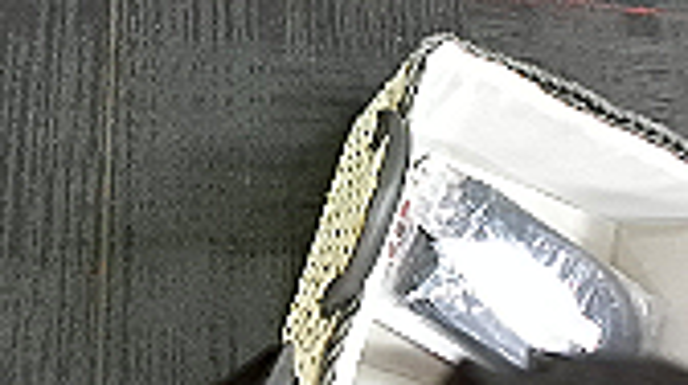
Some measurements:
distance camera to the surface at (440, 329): 13.5 inches
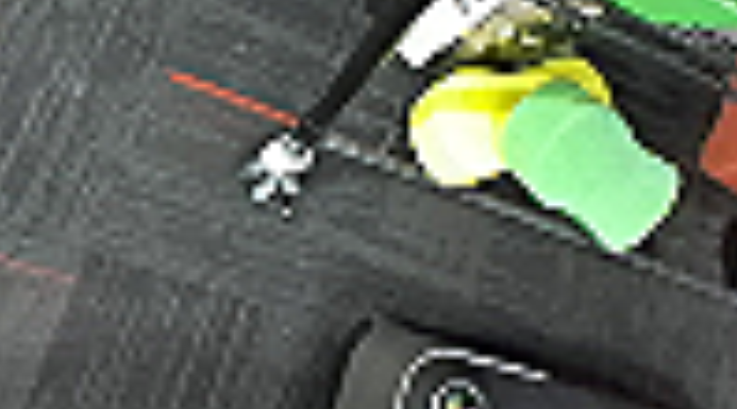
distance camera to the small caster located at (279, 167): 31.5 inches
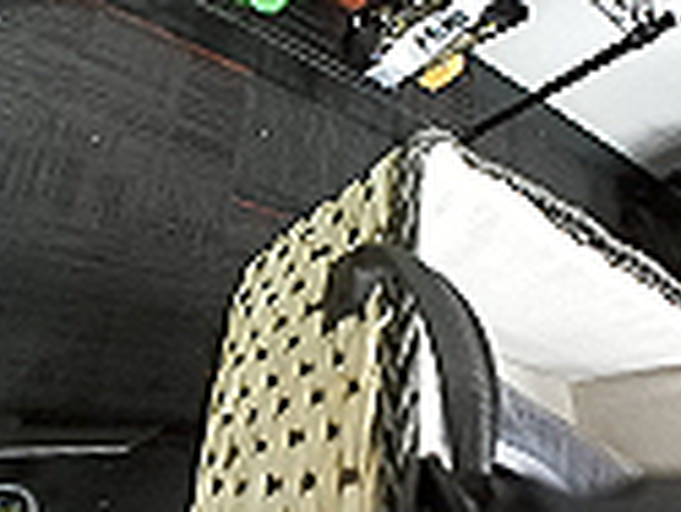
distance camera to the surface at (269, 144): 40.5 inches
